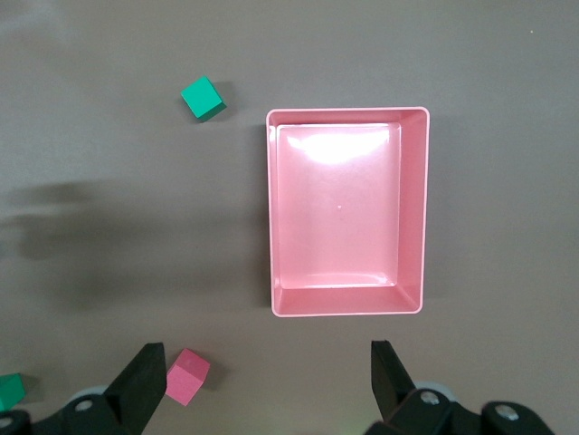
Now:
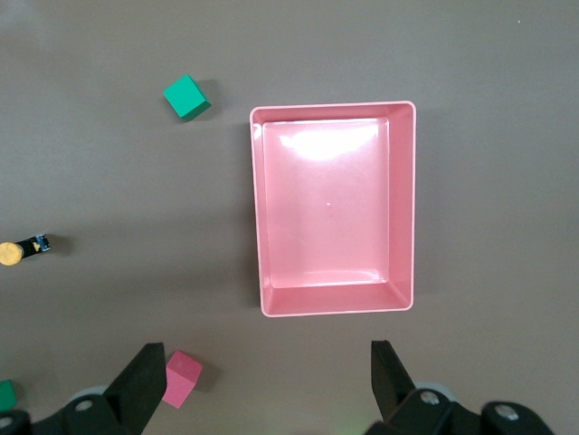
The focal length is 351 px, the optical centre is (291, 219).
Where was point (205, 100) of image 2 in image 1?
[222, 101]
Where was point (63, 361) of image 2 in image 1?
[73, 356]
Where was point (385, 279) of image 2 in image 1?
[394, 283]
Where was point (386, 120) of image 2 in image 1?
[399, 126]
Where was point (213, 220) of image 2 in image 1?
[225, 220]
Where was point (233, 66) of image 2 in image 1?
[250, 69]
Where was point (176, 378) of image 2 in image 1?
[184, 376]
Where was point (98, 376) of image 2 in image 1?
[105, 373]
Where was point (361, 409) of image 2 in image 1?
[364, 408]
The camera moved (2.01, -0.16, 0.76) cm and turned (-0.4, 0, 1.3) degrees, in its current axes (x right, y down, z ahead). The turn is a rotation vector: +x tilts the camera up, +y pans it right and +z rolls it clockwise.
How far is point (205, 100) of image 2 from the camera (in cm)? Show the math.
Match in image 1: (222, 101)
Lens distortion: small
With the camera's turn undone = (222, 101) rotated by (0.4, 0, -1.3) degrees = (219, 100)
Parallax in x = 219 - 205 = 14 px
Pixels from centre = 219 - 291 = -72 px
Depth = (focal length × move right - pixels from centre × move ahead) / parallax = (351 × 2.01 - (-72) × 0.76) / 14 = (705.51 - (-54.72)) / 14 = 760.23 / 14 = 54.3 cm
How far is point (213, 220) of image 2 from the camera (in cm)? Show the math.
Match in image 1: (225, 220)
Lens distortion: small
With the camera's turn undone = (225, 220) rotated by (0.4, 0, -1.3) degrees = (225, 219)
Parallax in x = 225 - 213 = 12 px
Pixels from centre = 225 - 291 = -66 px
Depth = (focal length × move right - pixels from centre × move ahead) / parallax = (351 × 2.01 - (-66) × 0.76) / 12 = (705.51 - (-50.16)) / 12 = 755.67 / 12 = 63.0 cm
